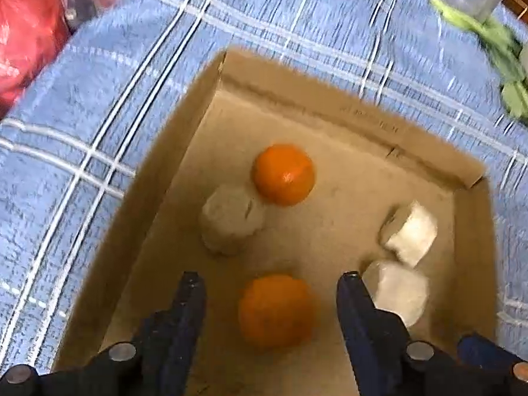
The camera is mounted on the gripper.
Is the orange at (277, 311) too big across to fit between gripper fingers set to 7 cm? no
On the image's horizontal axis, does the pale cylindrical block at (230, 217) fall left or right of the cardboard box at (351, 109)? left
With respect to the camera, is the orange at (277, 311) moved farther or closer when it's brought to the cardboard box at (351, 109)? farther
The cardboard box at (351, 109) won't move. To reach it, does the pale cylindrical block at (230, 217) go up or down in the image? up
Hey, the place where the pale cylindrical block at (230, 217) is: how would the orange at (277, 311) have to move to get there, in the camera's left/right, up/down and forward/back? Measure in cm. 2.0 cm left, then 3.5 cm up, then 2.3 cm forward
